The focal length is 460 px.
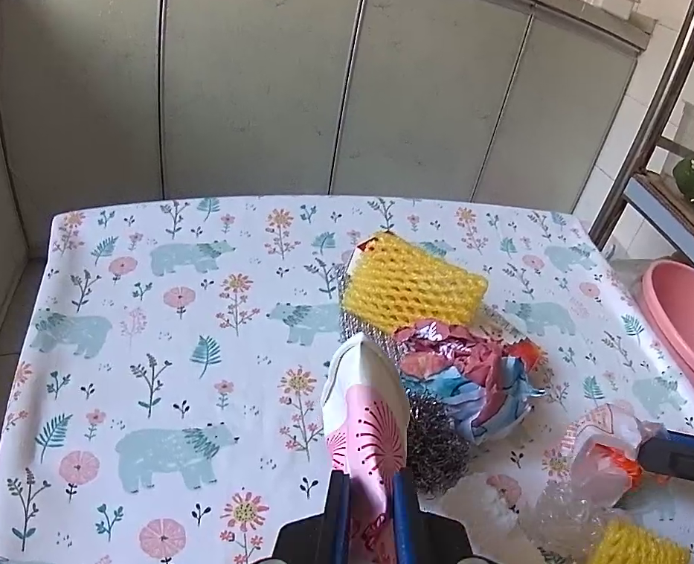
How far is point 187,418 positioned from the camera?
230 mm

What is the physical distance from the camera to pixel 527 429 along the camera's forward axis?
259 mm

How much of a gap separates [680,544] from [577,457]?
0.11 m

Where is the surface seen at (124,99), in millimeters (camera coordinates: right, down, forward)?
(-465, -405, 838)

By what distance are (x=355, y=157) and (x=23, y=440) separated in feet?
3.22

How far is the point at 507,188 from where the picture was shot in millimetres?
1228

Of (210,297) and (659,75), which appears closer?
(210,297)

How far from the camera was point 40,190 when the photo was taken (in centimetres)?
89.3

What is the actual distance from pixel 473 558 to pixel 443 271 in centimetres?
20.2

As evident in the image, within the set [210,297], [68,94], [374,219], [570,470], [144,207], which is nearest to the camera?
[570,470]

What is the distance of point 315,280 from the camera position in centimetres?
33.4

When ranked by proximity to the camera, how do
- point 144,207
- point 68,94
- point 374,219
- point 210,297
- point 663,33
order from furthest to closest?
point 663,33 → point 68,94 → point 374,219 → point 144,207 → point 210,297

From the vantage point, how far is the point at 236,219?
1.222ft

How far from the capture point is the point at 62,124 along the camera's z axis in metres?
0.82

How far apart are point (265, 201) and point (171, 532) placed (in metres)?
0.28

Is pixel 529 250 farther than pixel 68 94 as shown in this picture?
No

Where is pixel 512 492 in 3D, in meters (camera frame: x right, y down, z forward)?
(0.091, 0.113, 0.221)

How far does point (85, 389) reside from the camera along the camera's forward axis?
9.16 inches

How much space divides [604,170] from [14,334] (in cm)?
158.6

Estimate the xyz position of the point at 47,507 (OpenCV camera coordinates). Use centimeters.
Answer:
(-15.2, 10.2, 17.2)

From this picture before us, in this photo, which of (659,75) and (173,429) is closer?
(173,429)

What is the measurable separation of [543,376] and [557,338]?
50 millimetres

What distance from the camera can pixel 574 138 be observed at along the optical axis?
3.738ft
